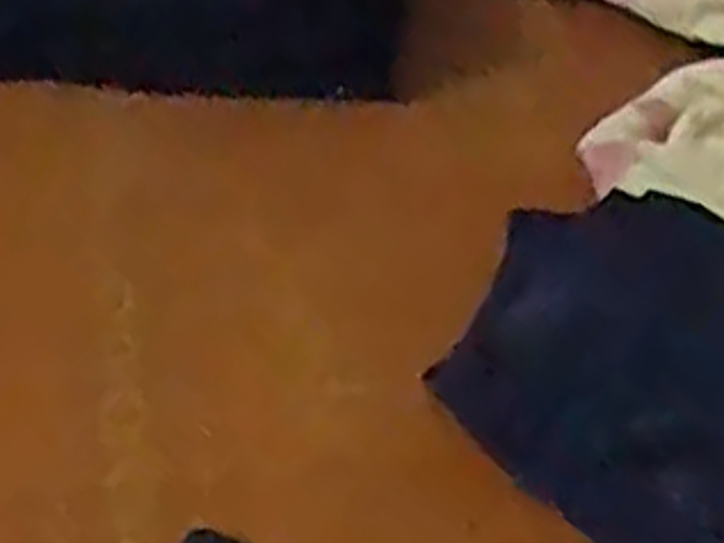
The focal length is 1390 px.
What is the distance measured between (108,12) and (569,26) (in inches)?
15.23

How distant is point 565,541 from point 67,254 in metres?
0.348

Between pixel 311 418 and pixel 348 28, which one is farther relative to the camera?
pixel 348 28

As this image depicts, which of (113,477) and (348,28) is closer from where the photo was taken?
(113,477)

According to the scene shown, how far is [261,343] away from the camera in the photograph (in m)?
0.850

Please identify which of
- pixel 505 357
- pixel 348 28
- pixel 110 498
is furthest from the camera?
pixel 348 28

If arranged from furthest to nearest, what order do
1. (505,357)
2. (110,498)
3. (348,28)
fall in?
(348,28)
(505,357)
(110,498)

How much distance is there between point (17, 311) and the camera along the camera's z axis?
2.778 feet

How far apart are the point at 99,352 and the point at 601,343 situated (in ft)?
0.998

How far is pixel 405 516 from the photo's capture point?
2.567 ft

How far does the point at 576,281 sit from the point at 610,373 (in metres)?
0.068

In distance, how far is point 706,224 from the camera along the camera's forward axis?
3.056 feet

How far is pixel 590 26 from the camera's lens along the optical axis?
46.80 inches

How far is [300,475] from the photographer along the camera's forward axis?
0.792 m

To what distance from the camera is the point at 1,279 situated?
2.822ft

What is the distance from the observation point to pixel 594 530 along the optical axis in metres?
0.791

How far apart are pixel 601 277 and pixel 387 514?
0.709 feet

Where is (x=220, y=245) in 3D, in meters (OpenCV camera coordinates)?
(-0.091, -0.017, 0.890)

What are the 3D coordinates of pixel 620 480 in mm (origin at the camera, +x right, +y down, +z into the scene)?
(147, 120, 806)

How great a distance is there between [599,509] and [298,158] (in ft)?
1.105

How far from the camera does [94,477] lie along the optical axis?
77.4 centimetres

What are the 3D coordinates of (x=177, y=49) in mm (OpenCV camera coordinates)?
(-157, -189, 1184)
